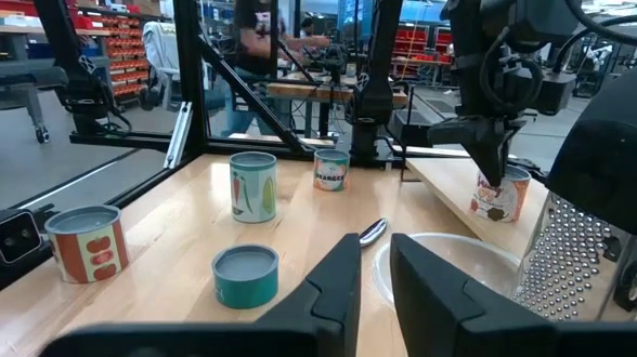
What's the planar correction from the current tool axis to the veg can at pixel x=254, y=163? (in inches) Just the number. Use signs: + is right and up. [-5.6, -3.2]
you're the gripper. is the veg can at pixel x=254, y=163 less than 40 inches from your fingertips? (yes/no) yes
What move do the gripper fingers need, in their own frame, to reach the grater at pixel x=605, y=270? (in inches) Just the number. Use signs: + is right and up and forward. [4.6, -1.6, 2.0]
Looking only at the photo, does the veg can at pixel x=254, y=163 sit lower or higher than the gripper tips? higher
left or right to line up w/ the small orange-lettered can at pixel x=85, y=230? left
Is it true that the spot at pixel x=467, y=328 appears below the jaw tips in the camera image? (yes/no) yes
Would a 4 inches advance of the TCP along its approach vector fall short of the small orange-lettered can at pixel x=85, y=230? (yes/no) yes
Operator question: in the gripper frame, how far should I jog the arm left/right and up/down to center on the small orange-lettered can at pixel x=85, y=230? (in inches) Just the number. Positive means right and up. [-10.3, -3.8]
